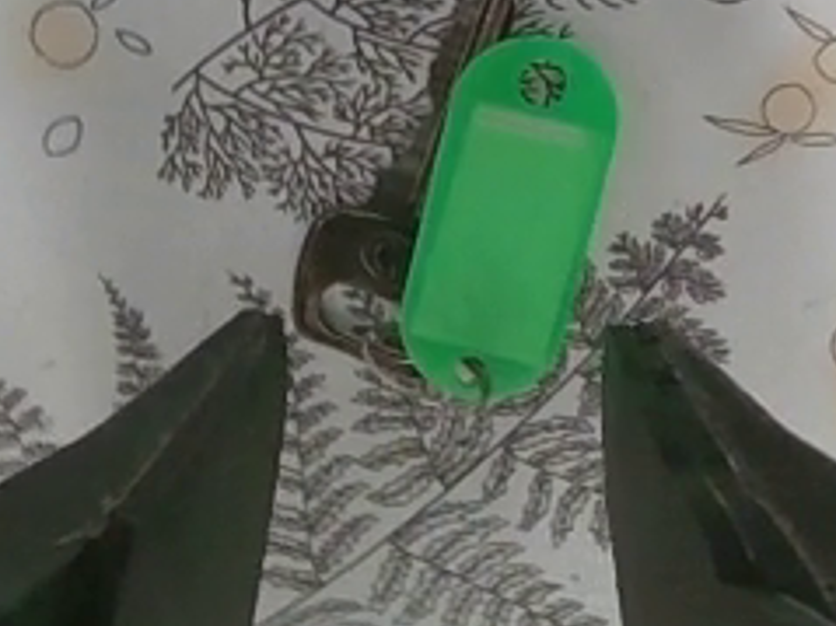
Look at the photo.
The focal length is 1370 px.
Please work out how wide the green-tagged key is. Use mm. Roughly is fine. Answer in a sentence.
The span of the green-tagged key from edge to edge is 22 millimeters.
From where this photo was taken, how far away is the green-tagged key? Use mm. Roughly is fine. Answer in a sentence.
The green-tagged key sits 174 millimeters from the camera.
